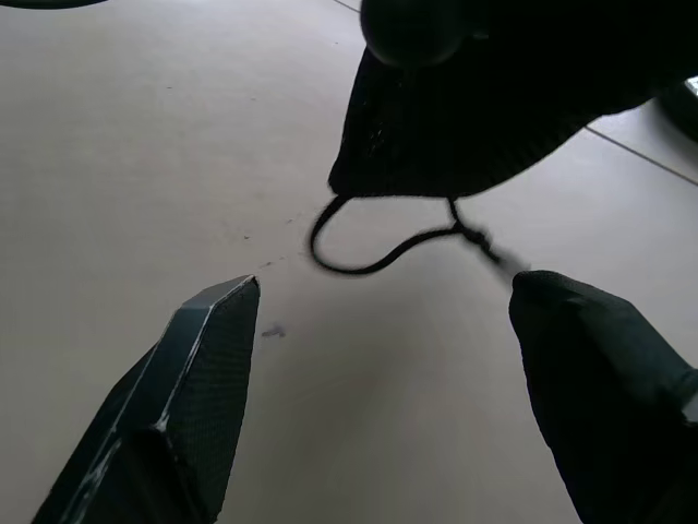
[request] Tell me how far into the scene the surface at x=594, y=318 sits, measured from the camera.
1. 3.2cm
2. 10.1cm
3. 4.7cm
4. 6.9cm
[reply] 4.
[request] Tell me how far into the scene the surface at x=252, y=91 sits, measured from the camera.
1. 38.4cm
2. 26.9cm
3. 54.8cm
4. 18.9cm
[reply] 2.
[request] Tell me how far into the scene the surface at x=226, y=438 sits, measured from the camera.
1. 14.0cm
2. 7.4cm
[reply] 2.
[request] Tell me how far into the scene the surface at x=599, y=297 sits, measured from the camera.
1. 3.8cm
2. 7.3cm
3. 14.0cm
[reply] 2.
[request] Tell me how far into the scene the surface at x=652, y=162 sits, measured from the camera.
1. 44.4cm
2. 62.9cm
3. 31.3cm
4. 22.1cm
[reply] 4.
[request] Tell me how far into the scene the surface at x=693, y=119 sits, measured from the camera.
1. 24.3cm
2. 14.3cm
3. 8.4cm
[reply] 1.
